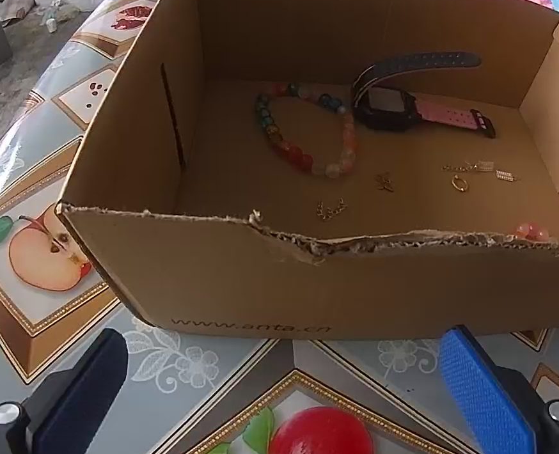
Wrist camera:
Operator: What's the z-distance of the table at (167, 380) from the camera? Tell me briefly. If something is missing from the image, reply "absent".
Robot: Somewhere near 18.4 cm.
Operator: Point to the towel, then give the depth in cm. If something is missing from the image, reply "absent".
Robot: absent
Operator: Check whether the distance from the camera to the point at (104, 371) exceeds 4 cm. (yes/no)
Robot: yes
